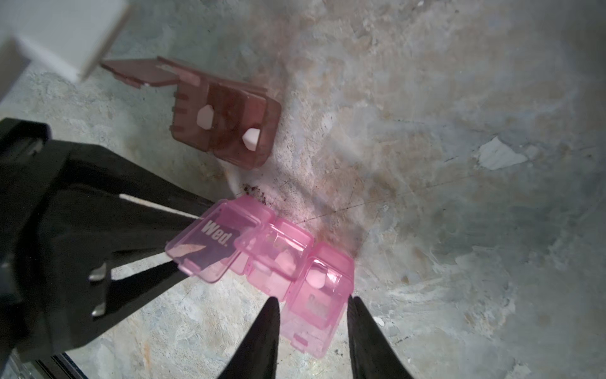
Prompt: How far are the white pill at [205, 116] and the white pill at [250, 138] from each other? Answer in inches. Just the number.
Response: 1.0

